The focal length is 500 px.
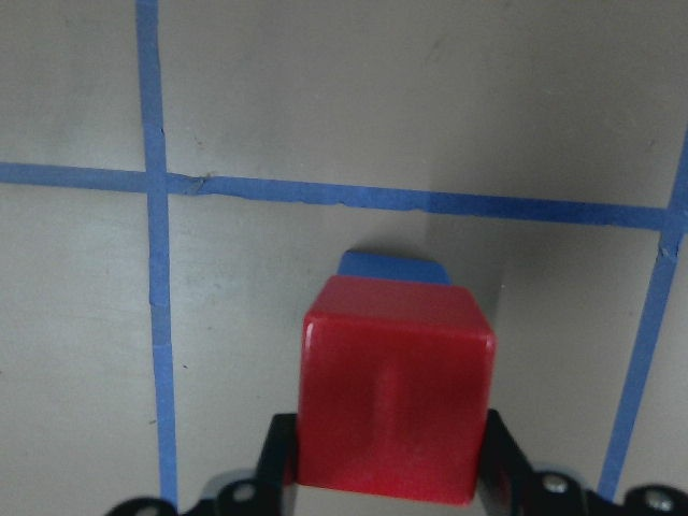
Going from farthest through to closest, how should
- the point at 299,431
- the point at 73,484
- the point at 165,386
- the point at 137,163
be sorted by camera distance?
the point at 73,484 > the point at 165,386 > the point at 137,163 > the point at 299,431

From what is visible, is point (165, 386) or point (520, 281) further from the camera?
point (165, 386)

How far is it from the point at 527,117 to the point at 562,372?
0.125 meters

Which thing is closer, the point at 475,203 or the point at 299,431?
the point at 299,431

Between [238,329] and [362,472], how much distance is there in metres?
0.138

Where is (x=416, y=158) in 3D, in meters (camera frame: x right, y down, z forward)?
(0.032, -0.045, 0.224)

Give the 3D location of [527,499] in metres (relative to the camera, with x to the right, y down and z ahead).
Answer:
(0.039, 0.052, 0.106)

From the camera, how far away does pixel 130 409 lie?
27.2 cm

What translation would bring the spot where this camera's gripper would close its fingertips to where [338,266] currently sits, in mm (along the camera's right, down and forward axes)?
(-16, -54, 81)

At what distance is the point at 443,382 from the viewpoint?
0.125m

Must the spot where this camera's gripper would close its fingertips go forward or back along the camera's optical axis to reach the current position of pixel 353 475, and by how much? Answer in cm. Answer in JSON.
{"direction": "back", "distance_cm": 2.9}

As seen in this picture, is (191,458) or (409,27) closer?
(409,27)

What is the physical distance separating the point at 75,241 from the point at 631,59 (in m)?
0.266

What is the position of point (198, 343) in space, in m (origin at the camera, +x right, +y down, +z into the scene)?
(-0.076, 0.044, 0.258)

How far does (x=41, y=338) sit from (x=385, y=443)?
0.715ft

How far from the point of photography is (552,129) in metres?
0.217

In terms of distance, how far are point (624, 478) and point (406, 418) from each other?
203 mm

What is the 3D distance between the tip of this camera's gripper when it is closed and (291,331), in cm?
10.2

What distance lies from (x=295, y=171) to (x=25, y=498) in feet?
0.839

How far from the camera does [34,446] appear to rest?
28.3 centimetres

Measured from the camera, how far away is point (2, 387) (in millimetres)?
274

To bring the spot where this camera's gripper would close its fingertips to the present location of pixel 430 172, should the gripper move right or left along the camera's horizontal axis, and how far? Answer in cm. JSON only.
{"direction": "right", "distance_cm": 2.6}

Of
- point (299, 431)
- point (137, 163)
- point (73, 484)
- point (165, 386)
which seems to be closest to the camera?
point (299, 431)

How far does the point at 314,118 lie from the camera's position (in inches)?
8.77

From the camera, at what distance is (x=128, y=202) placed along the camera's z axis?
0.240 meters

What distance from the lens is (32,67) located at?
0.225 metres

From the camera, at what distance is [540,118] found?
0.709 ft
